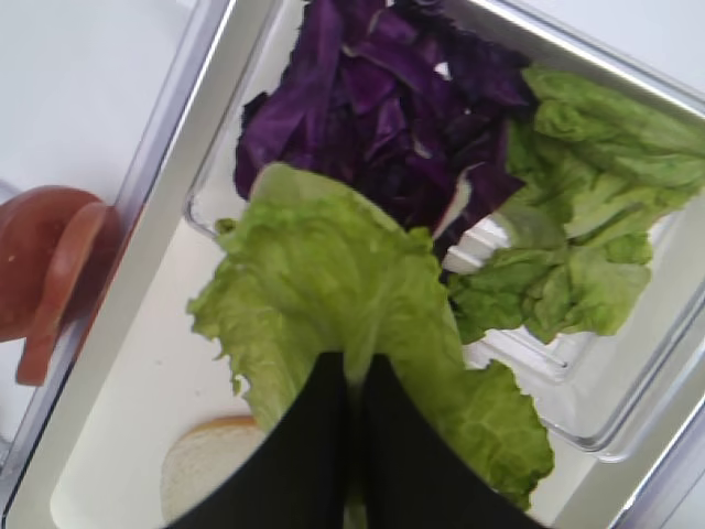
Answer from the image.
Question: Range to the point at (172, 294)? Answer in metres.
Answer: Around 0.28 metres.

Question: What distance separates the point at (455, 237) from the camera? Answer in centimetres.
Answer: It's about 23 centimetres away.

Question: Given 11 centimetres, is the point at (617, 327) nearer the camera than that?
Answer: No.

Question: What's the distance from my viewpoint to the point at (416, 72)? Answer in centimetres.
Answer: The point at (416, 72) sits about 22 centimetres away.

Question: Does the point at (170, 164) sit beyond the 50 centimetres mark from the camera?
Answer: No.

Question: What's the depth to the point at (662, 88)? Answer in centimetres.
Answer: The depth is 20 centimetres.

